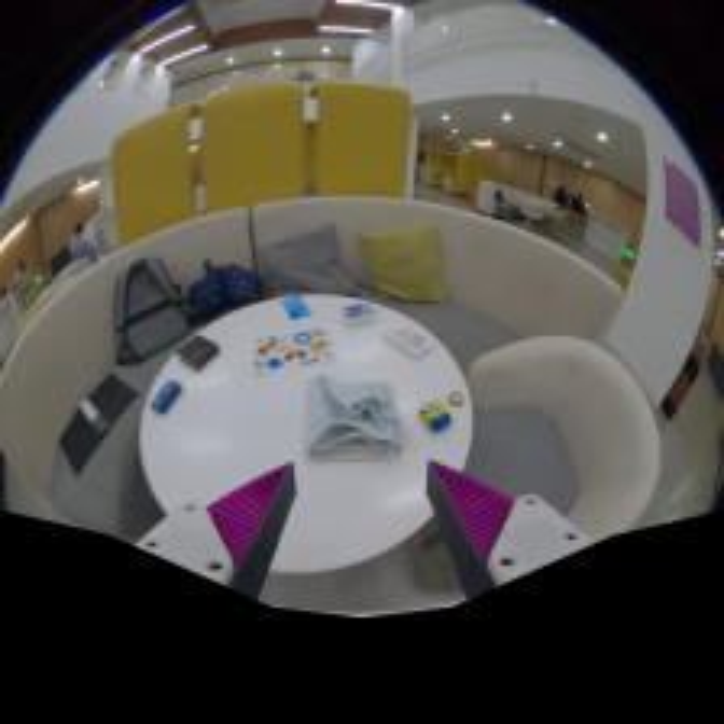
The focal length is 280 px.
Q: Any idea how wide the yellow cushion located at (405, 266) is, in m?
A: 0.364 m
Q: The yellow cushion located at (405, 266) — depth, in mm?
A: Approximately 1338 mm.
